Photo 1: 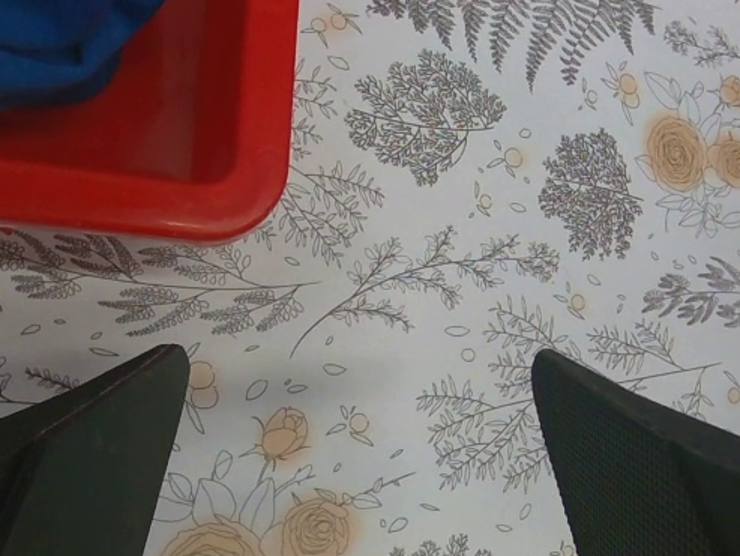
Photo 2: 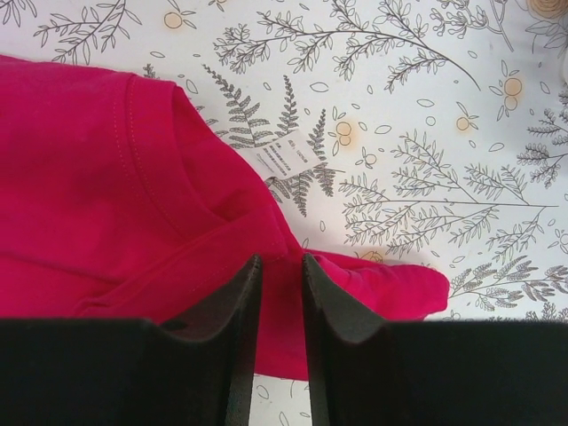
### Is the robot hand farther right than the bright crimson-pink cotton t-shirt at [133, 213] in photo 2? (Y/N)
Y

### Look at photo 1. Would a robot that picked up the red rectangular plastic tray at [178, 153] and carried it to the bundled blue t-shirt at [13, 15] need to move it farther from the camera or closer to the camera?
closer

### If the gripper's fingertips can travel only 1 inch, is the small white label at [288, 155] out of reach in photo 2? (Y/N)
Y

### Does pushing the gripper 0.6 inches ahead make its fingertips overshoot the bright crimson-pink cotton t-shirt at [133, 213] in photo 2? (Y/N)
N

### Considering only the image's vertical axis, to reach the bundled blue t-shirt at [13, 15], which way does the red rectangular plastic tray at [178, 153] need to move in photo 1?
up

